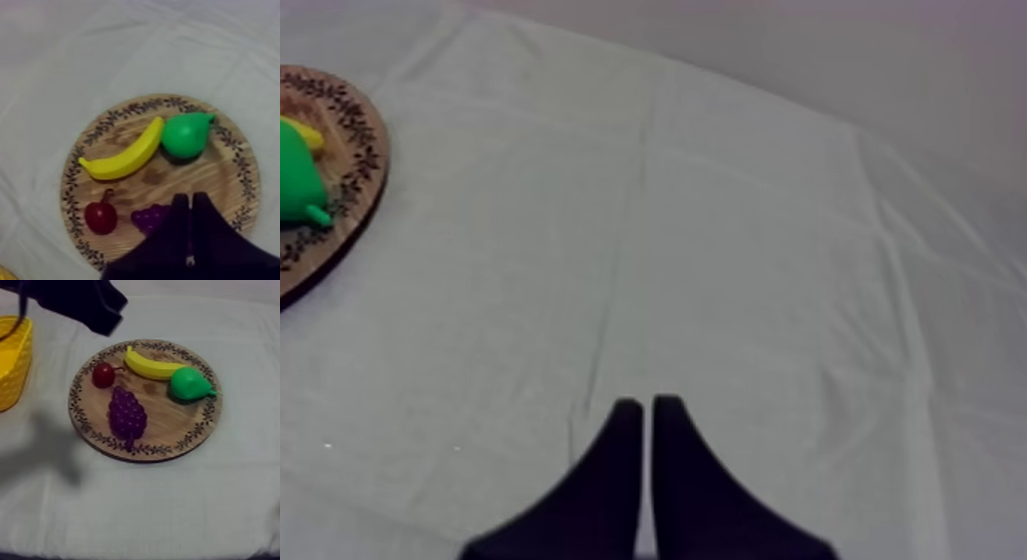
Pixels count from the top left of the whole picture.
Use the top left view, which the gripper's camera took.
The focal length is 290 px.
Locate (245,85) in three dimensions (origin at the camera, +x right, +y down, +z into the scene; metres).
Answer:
(0.190, -0.101, 0.495)

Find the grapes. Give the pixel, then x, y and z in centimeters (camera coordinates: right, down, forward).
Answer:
(148, 217), at (1.1, 11.0, 39.9)

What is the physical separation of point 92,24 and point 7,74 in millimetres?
242

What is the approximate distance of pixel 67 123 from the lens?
0.545m

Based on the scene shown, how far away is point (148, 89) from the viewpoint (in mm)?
534

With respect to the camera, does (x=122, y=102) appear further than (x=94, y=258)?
Yes

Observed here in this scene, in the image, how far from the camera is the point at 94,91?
56.0 centimetres

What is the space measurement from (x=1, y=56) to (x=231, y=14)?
22.98 inches

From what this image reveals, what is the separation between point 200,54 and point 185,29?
0.263 feet

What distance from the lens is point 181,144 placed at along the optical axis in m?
0.420

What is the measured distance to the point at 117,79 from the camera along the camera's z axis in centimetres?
56.0

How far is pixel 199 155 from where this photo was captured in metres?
0.460

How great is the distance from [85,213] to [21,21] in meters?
0.600

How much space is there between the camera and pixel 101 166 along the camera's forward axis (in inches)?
17.97

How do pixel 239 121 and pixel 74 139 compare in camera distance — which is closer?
pixel 239 121

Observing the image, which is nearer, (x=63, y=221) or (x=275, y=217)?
(x=275, y=217)

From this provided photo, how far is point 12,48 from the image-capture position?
2.238 ft

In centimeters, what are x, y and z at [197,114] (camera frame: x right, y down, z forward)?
(8.8, -4.0, 43.7)
